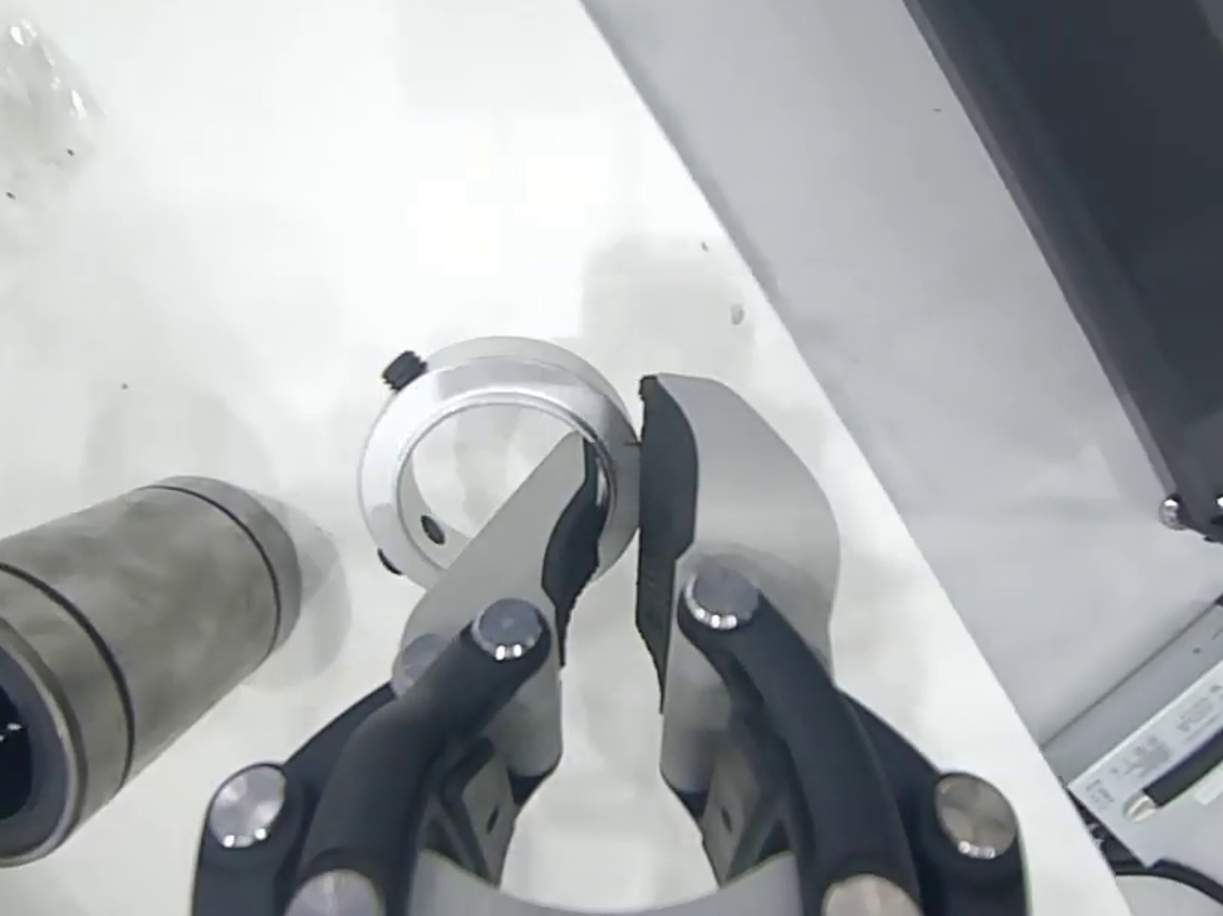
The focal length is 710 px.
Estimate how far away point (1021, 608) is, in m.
0.73
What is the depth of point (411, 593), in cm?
17.0
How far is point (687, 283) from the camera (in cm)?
15.0
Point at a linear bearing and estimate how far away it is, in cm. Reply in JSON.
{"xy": [54, 673], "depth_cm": 10.7}
